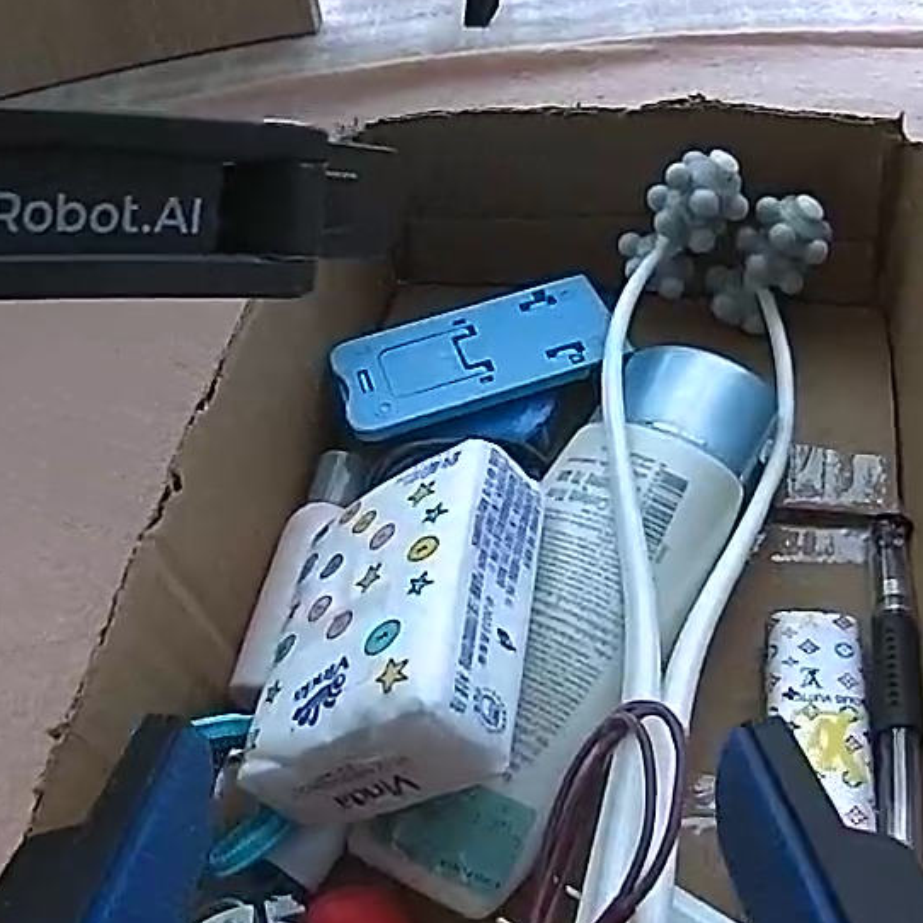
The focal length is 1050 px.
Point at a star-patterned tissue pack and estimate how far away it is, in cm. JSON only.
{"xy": [397, 630], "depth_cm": 18.6}
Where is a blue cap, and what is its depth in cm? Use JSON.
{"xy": [670, 418], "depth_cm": 23.9}
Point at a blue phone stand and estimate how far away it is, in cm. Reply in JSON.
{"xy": [474, 349], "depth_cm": 27.8}
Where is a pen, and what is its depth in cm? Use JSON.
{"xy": [896, 682], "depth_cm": 20.7}
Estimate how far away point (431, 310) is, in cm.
32.2
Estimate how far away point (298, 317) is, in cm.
26.8
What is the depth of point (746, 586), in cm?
24.7
